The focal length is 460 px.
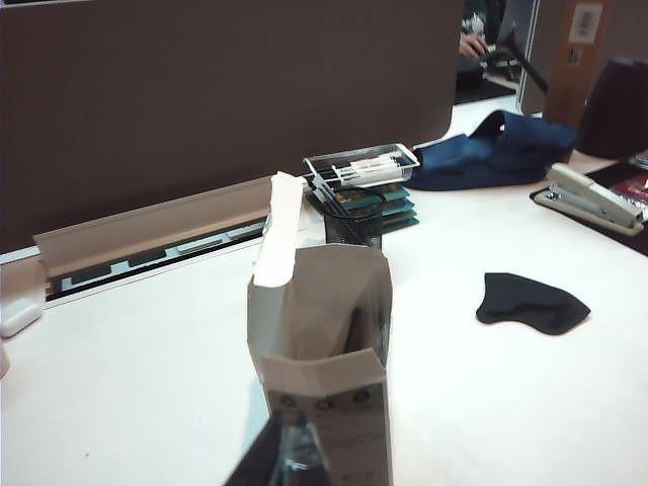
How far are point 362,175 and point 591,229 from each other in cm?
35.6

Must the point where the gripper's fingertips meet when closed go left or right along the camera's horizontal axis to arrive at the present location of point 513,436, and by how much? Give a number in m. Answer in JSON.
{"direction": "right", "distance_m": 0.174}

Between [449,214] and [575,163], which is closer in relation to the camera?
[449,214]

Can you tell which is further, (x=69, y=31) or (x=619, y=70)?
(x=619, y=70)

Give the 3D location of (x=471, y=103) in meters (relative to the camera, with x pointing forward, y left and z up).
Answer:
(1.232, -0.370, 0.376)

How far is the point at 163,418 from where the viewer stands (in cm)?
45.9

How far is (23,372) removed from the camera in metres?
0.52

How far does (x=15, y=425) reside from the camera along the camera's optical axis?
1.513 ft

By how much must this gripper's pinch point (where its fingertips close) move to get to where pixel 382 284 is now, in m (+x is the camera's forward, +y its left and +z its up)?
(0.270, -0.049, 0.006)

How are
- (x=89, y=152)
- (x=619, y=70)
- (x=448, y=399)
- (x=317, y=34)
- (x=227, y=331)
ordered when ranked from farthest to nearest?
(x=619, y=70)
(x=317, y=34)
(x=89, y=152)
(x=227, y=331)
(x=448, y=399)

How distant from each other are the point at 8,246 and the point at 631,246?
0.91 meters

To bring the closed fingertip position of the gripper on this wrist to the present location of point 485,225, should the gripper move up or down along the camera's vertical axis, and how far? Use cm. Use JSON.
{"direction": "up", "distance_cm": 6.8}

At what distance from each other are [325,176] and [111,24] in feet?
1.18

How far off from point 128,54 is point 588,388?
2.285 ft

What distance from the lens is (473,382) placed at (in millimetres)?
475

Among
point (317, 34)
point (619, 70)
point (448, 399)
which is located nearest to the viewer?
point (448, 399)

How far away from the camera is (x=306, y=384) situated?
271 mm

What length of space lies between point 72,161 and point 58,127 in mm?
52

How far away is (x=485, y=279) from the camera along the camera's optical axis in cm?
60.9

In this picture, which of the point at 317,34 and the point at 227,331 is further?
the point at 317,34

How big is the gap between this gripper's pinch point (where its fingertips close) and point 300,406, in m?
0.20

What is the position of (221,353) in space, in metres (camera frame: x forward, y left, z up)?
(0.527, 0.128, -0.126)

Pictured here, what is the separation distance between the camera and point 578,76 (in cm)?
81.8

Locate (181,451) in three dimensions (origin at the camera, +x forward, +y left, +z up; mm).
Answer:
(429, 140, -192)

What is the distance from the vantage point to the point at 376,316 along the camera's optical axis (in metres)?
0.36

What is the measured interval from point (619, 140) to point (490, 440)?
2.362 ft

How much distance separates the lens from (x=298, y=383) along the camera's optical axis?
271 millimetres
